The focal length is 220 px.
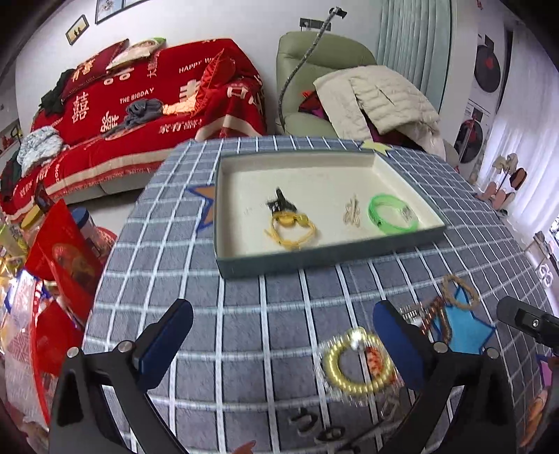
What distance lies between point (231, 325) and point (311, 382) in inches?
3.00

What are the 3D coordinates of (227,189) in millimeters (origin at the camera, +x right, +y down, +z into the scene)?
(-64, -59, 244)

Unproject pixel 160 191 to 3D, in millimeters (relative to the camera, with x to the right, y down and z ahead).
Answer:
(-159, -62, 245)

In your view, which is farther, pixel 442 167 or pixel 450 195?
pixel 442 167

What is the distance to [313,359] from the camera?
0.143 m

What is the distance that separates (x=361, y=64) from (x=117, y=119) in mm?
1184

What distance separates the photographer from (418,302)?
6.73 inches

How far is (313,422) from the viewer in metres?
0.113

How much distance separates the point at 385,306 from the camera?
87 millimetres

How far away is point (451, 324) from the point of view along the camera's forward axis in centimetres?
15.5

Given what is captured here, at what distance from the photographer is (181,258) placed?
190 millimetres

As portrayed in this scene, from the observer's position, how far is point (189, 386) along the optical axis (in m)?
0.123

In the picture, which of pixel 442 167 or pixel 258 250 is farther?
pixel 442 167

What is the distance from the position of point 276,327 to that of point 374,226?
151mm

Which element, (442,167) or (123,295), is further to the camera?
(442,167)

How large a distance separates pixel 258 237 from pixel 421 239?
0.179 meters

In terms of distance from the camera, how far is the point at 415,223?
0.231 meters

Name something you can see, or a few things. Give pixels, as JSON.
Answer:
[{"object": "green bangle", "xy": [393, 214]}, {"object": "tan braided ring", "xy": [459, 292]}, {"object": "yellow bracelet", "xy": [292, 227]}, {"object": "gold bead bracelet", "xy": [356, 363]}, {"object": "brown coil band", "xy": [437, 320]}, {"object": "blue felt star", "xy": [465, 328]}]
